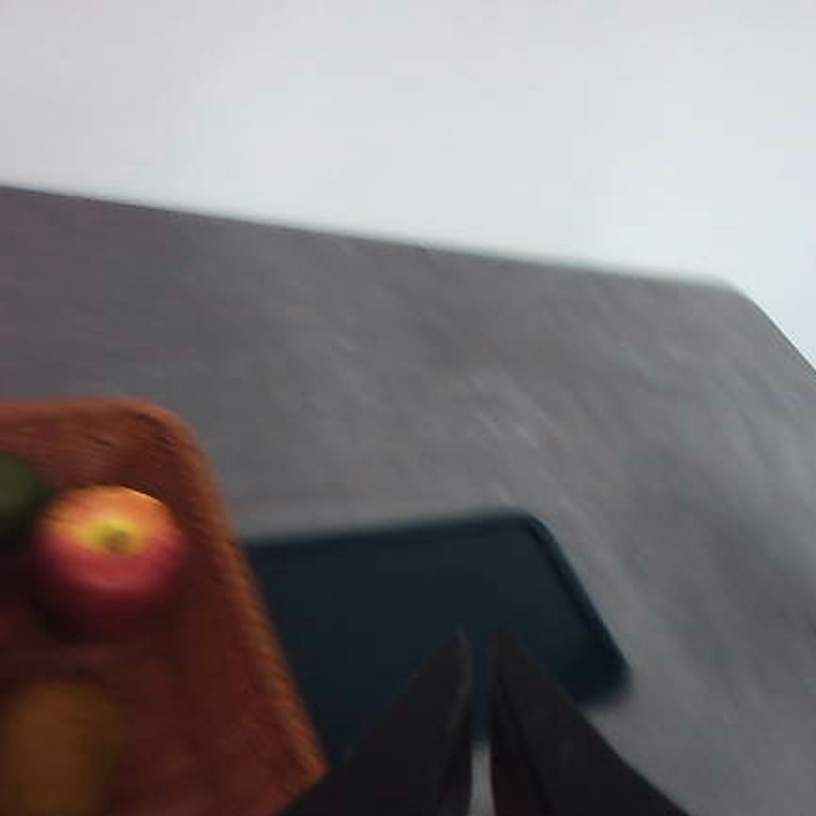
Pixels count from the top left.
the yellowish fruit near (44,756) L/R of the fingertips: left
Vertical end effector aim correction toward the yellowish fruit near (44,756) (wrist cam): down
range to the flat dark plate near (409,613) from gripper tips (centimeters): 44.6
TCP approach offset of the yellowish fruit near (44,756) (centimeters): 18.3
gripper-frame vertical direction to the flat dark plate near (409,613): down
